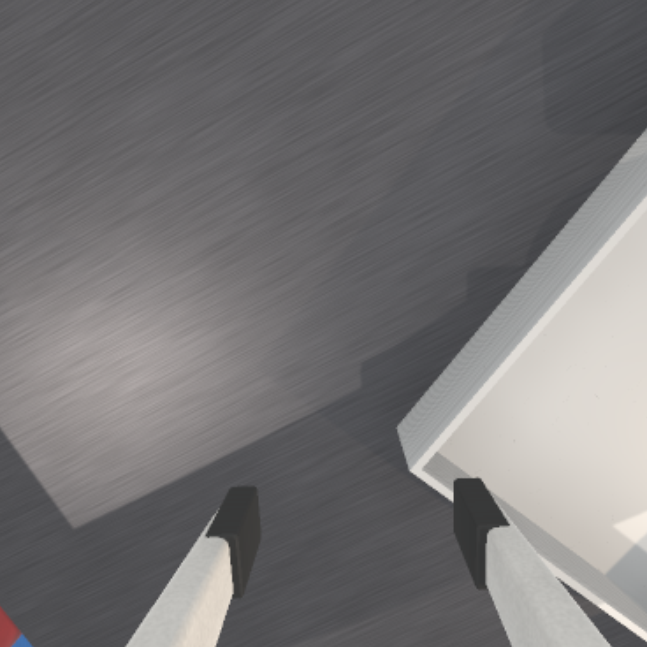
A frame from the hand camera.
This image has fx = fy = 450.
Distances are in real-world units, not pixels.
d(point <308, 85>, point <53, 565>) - 207 mm
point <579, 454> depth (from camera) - 165 mm
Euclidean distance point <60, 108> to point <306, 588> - 197 mm
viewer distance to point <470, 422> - 165 mm
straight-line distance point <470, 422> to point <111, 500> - 143 mm
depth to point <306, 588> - 182 mm
